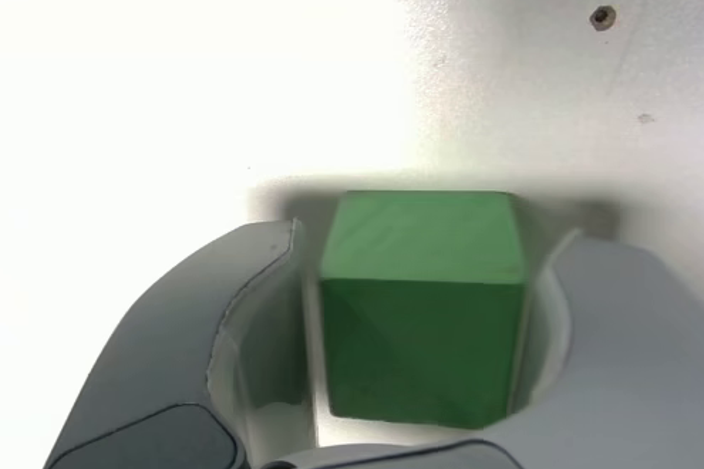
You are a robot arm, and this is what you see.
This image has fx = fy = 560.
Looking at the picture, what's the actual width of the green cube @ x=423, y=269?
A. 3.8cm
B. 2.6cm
A

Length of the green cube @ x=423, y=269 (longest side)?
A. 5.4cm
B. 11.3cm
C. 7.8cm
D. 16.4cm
A

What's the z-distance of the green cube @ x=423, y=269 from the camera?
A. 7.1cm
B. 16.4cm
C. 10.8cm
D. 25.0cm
C

